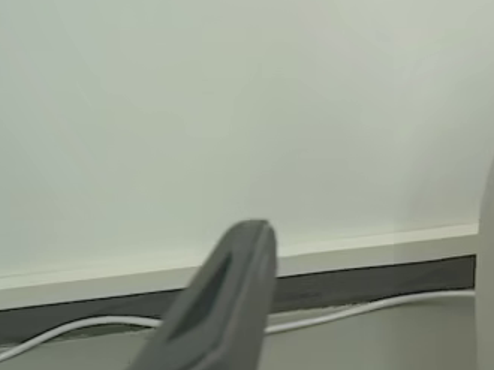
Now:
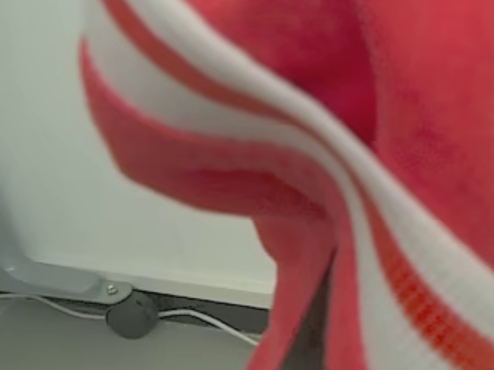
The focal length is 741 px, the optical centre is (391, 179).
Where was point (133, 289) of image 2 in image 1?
out of view
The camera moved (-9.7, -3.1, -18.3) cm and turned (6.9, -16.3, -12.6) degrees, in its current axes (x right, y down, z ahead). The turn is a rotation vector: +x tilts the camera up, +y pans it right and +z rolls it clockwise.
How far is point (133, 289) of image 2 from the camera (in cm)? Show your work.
In image 1: out of view, so can't triangulate
Depth by eye ≈ 86.7 cm
